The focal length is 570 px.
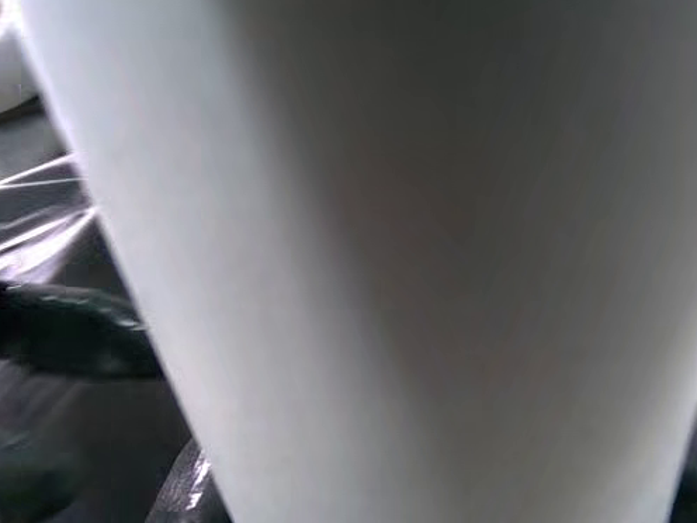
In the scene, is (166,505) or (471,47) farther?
(166,505)

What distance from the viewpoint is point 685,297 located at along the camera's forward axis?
50 millimetres

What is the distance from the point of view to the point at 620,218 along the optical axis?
45mm

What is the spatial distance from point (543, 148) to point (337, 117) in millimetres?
15

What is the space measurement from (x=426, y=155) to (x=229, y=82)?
15mm

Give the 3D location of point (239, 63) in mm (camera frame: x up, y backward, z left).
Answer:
(14, -41, 8)

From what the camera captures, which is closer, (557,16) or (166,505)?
(557,16)

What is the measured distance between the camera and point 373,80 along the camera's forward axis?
4.0 centimetres

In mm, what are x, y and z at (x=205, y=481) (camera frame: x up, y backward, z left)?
(-24, -63, 16)

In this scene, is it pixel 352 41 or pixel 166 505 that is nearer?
pixel 352 41

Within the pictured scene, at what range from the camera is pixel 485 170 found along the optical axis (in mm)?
42

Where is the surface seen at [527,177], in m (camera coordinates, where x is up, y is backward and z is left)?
(0.006, -0.042, -0.013)

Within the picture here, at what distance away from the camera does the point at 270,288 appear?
0.05 m

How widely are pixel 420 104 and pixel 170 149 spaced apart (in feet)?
0.07

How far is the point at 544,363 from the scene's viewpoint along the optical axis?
0.05 m

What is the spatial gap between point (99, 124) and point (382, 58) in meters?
0.03

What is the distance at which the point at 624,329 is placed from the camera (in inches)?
1.93

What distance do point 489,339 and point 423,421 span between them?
0.01 meters

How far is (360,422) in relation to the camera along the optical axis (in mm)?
53

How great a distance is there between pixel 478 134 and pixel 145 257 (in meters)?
0.03

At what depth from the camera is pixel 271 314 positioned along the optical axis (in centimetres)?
4.9
